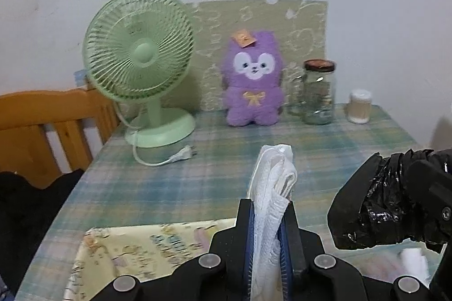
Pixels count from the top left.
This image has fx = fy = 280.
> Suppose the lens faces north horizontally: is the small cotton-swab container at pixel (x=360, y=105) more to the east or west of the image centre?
East.
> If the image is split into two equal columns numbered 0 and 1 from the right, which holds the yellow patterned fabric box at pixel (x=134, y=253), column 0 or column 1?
Column 1.
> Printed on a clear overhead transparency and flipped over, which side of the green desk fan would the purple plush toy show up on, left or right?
Left.
